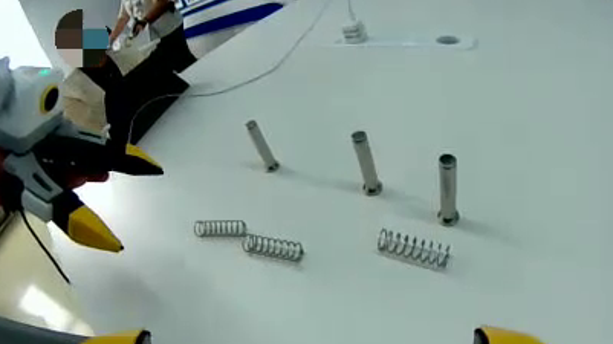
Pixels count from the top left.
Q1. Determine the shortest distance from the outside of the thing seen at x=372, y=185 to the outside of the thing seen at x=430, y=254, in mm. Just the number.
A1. 49

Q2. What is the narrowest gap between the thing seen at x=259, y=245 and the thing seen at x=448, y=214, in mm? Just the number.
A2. 105

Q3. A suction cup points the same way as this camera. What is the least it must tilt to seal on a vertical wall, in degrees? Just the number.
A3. 38

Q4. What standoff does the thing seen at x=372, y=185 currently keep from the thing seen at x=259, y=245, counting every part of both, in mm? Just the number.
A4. 70

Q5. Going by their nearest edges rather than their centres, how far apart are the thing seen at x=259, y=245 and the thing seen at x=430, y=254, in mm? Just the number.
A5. 57

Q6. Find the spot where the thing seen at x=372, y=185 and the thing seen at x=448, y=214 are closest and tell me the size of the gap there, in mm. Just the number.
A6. 58

